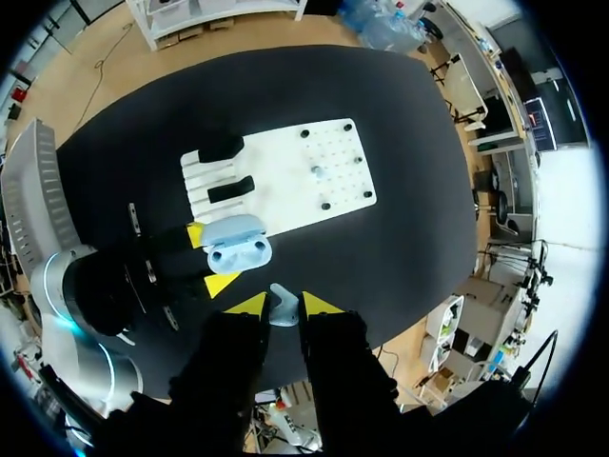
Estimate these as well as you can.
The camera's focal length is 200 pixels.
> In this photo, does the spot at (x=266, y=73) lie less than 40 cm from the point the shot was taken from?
Yep.
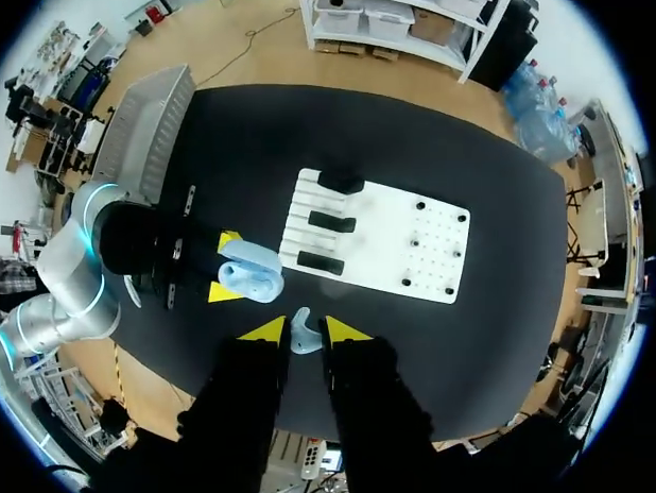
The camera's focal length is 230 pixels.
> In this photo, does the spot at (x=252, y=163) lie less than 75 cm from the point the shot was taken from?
Yep.
